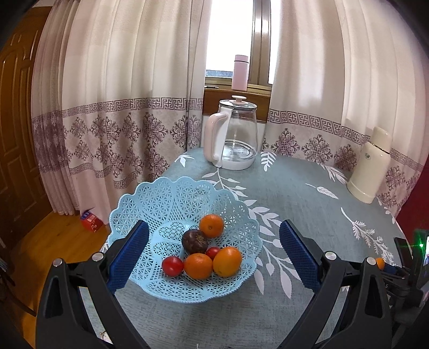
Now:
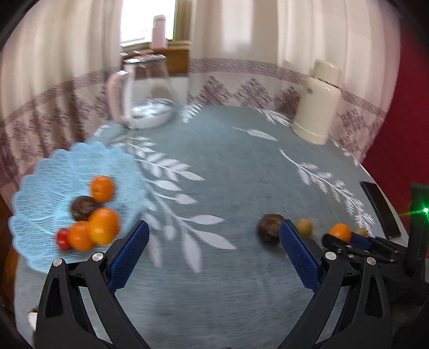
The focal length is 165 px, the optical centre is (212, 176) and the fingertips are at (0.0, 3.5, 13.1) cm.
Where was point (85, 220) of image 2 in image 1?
[202, 253]
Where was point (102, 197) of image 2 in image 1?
[214, 233]
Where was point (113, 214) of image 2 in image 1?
[239, 253]
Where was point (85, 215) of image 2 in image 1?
[201, 248]
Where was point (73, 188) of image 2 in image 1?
[170, 216]
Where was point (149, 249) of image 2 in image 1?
[255, 281]
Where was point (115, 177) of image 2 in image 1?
[221, 216]
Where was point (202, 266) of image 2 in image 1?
[292, 294]
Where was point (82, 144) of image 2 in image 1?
[186, 178]
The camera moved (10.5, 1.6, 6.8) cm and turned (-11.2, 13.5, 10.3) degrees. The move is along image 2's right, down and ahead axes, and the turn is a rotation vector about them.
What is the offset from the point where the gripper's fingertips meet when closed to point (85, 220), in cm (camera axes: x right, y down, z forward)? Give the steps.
Same point in image 1: (202, 253)
Lens distortion: too large to triangulate
Depth by eye ≈ 15.5 cm
Right of the camera ≈ -15.9 cm
Down from the camera ≈ 5.5 cm
Offset = (right, down, depth) - fingertips = (-15.9, 5.5, 15.5) - (0.0, 3.5, 13.1) = (-15.9, 2.0, 2.4) cm
Is that point where the fingertips would close? no
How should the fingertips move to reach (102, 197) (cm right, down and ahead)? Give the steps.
Same point in image 1: (214, 233)
Lens distortion: too large to triangulate
Depth by eye ≈ 18.8 cm
Right of the camera ≈ -15.1 cm
Down from the camera ≈ 2.9 cm
Offset = (right, down, depth) - fingertips = (-15.1, 2.9, 18.8) - (0.0, 3.5, 13.1) = (-15.1, -0.6, 5.7) cm
Is that point where the fingertips would close? no
